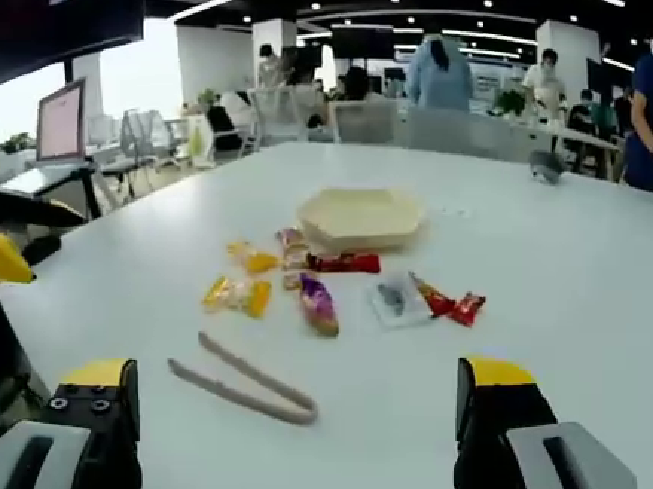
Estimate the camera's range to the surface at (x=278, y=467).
around 0.181 m
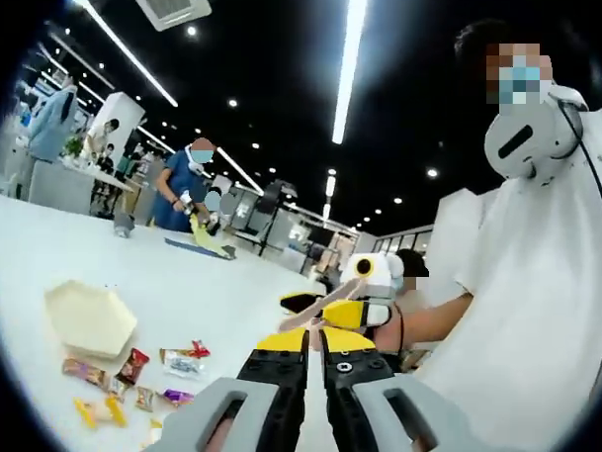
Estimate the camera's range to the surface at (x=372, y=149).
around 3.050 m
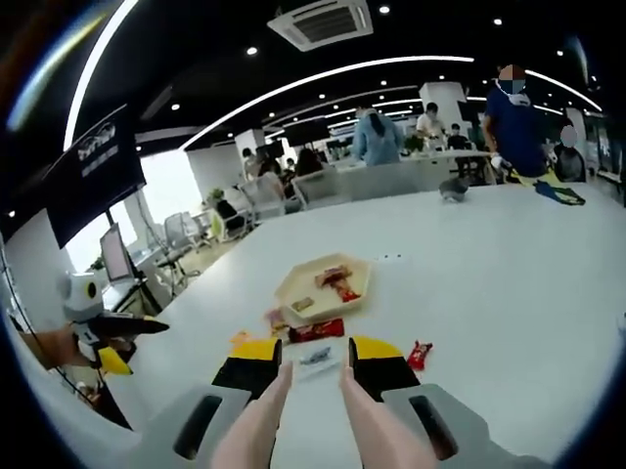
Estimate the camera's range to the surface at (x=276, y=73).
around 2.922 m
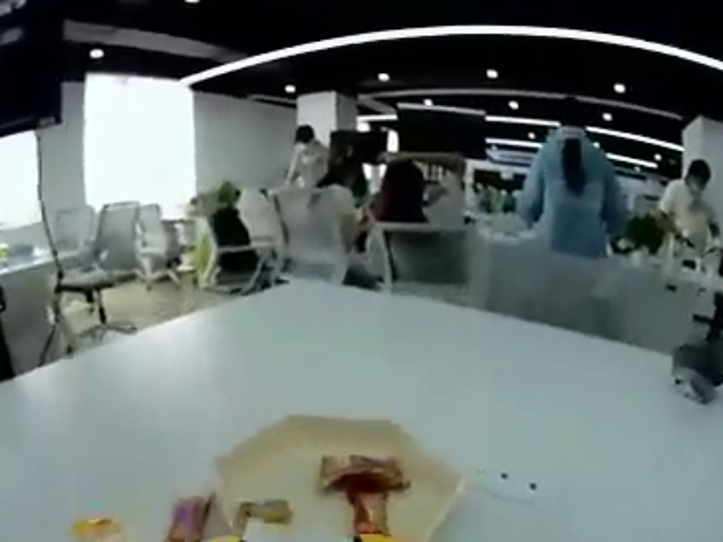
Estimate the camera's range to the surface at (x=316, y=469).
around 0.367 m
